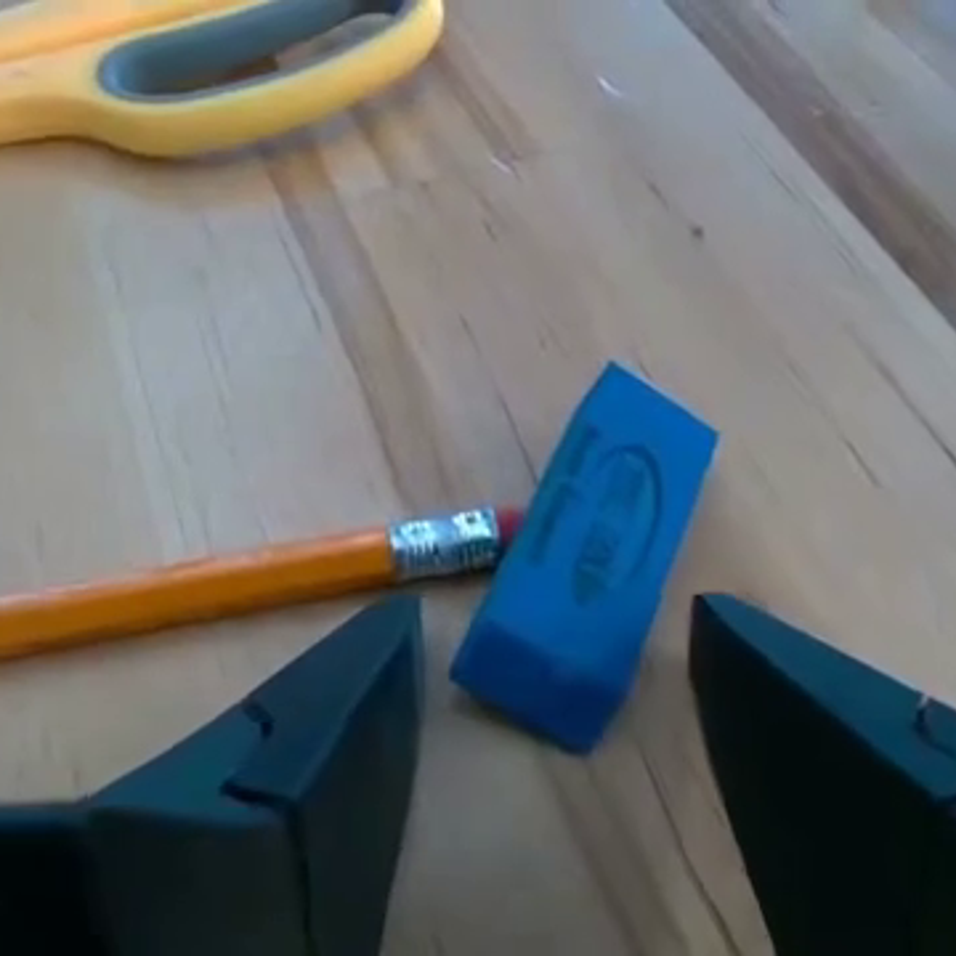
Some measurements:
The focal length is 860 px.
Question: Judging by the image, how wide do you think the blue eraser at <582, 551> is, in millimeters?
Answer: 20 mm

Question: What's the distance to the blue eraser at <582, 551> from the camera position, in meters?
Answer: 0.110 m

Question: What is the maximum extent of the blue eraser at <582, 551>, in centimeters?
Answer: 4.9 cm

